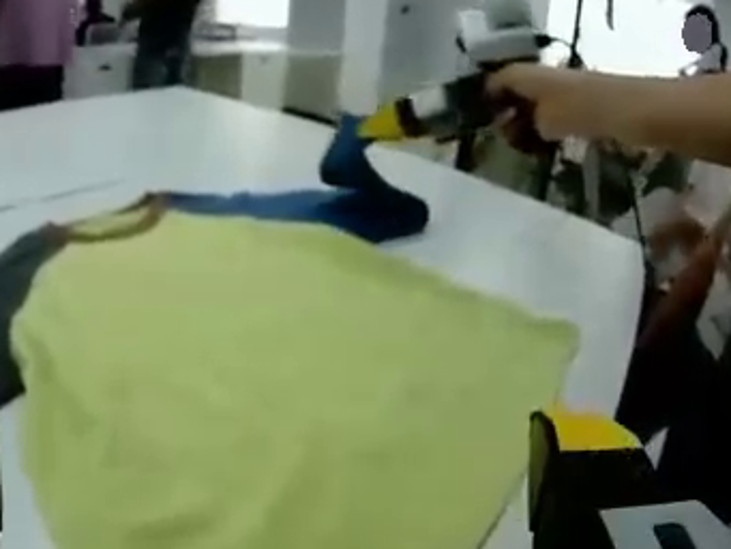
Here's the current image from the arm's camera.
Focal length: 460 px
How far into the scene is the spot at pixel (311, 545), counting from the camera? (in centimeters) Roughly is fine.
18 cm.
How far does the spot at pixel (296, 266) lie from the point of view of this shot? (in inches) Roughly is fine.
15 in.
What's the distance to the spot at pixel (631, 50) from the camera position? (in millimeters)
3532 mm.
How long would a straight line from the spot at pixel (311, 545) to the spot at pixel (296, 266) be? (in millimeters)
241 mm.
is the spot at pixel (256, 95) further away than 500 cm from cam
No.
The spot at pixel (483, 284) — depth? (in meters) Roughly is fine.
0.41 m.
